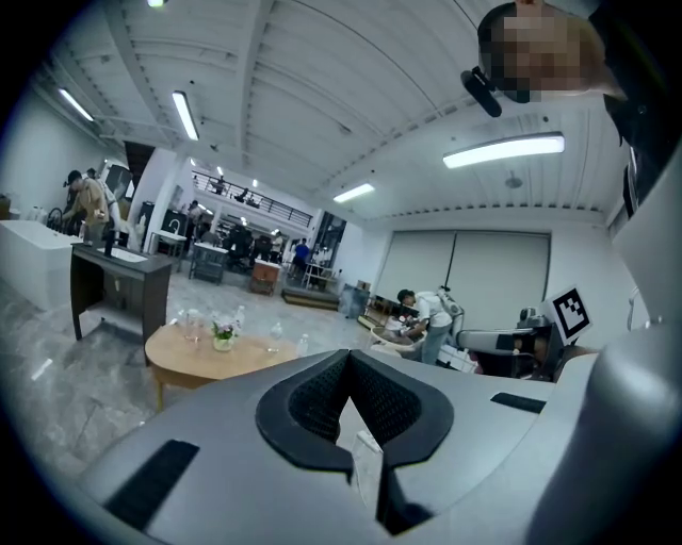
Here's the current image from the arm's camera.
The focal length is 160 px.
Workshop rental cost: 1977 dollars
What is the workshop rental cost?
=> The workshop rental cost is 1977 dollars.
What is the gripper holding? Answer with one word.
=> Nothing
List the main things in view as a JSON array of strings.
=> ["gripper", "people", "wooden table", "flowers", "dark table", "white counter", "ceiling lights", "black-and-white square marker", "railing"]
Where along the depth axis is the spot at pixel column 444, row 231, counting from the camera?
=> 303 cm
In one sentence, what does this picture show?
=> A fisheye view from above a gripper shows a large white-walled workshop with people at work, several tables and bright ceiling lights.
